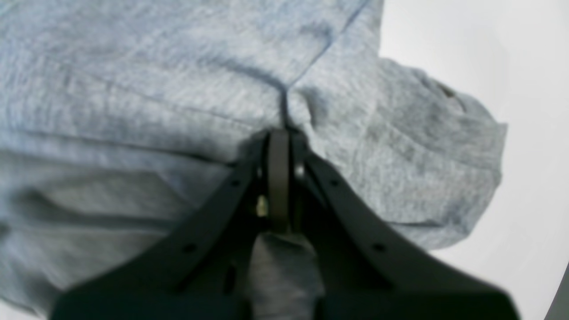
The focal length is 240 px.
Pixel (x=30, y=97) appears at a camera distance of 9 cm.
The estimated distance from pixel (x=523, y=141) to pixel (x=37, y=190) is 27 cm.
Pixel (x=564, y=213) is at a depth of 18 cm.
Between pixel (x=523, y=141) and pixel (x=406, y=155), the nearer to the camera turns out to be pixel (x=406, y=155).
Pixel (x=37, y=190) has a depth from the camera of 10 cm.
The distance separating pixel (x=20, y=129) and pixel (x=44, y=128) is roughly 1 cm.
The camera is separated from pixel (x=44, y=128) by 10 cm.
